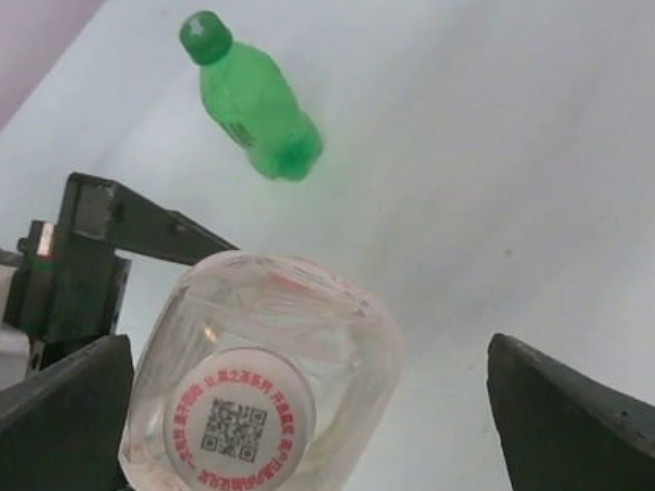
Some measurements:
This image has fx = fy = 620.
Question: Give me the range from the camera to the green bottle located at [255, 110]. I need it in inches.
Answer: The estimated depth of the green bottle located at [255, 110] from the camera is 17.5 in.

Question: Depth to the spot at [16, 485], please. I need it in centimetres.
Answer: From where the picture was taken, the spot at [16, 485] is about 9.0 cm away.

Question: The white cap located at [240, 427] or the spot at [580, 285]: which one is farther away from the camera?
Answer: Comparing the spot at [580, 285] and the white cap located at [240, 427], the more distant object is the spot at [580, 285].

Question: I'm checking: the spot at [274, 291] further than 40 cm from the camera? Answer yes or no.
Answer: No

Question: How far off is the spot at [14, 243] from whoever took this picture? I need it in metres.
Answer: The z-distance from the camera to the spot at [14, 243] is 0.623 m.

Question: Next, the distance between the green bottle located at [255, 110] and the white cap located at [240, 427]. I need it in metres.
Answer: Taking depth into account, the green bottle located at [255, 110] and the white cap located at [240, 427] are 0.342 m apart.

